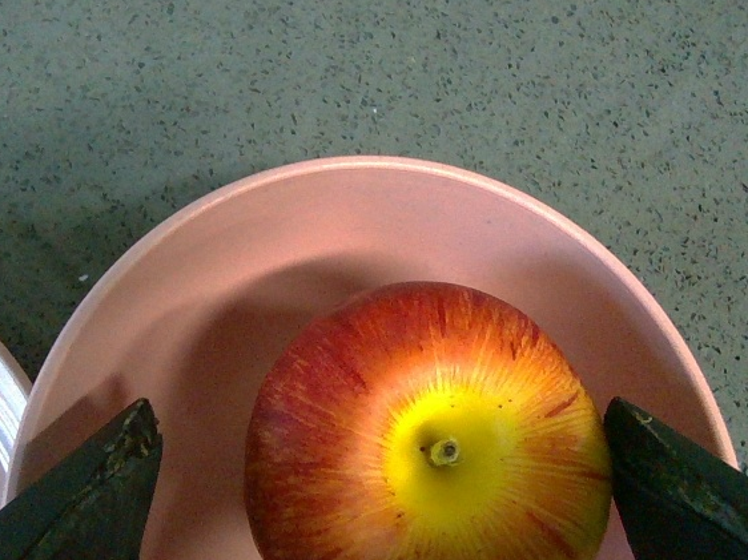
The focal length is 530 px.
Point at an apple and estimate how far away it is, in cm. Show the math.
Position in the image: (426, 452)
Edges: (246, 444), (606, 444)
Size in the image = 606 − 246 = 360 px
True size ≈ 6.3 cm
Distance from the camera = focal length × true size ÷ size in the image = 530 × 6.3 ÷ 360 = 9.3 cm
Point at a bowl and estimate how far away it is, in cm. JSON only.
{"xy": [181, 327], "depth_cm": 12.3}
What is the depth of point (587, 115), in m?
0.199
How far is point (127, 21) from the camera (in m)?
0.193
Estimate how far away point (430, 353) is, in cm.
9.1
